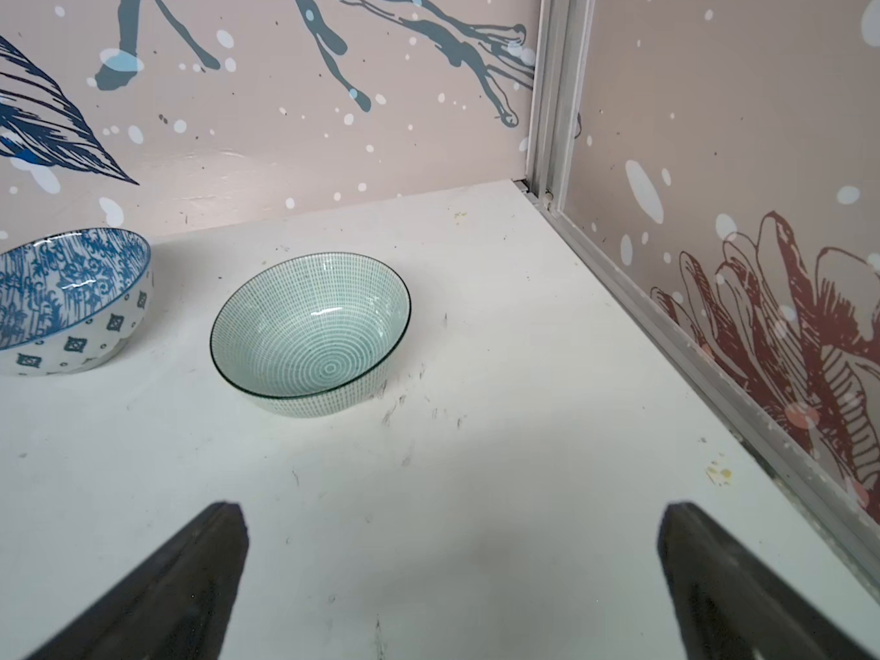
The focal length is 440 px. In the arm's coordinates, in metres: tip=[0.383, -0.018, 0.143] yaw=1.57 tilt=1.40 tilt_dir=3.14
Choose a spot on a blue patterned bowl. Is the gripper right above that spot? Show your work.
Blue patterned bowl: at (38, 300)
Spot straight below the gripper: below the image
Gap right in the image ≈ -0.299 m
Gap up in the image ≈ 0.196 m
Image right, in the arm's axes = (cos(yaw), sin(yaw)) = (cos(1.57), sin(1.57)) = (0.001, 1.000)
Image up, in the arm's axes = (-sin(yaw), cos(yaw)) = (-1.000, 0.001)
Move = gap right × image right + gap up × image up = -0.299 × (0.001, 1.000) + 0.196 × (-1.000, 0.001) = (-0.196, -0.299) m
Target = tip + move = (0.383, -0.018) + (-0.196, -0.299) = (0.187, -0.317) m
Distance to move = √((-0.196)² + (-0.299)²) = 0.358 m
Lined up (within 0.02 m)? 0.358 ≥ 0.02, so no
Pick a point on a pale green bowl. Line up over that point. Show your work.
Pale green bowl: at (311, 335)
Spot straight below the gripper: below the image
Gap right in the image ≈ -0.094 m
Gap up in the image ≈ 0.172 m
Image right, in the arm's axes = (cos(yaw), sin(yaw)) = (cos(1.57), sin(1.57)) = (0.001, 1.000)
Image up, in the arm's axes = (-sin(yaw), cos(yaw)) = (-1.000, 0.001)
Move = gap right × image right + gap up × image up = -0.094 × (0.001, 1.000) + 0.172 × (-1.000, 0.001) = (-0.172, -0.094) m
Target = tip + move = (0.383, -0.018) + (-0.172, -0.094) = (0.211, -0.112) m
Distance to move = √((-0.172)² + (-0.094)²) = 0.196 m
Lined up to begin with (within 0.02 m)? 0.196 ≥ 0.02, so no
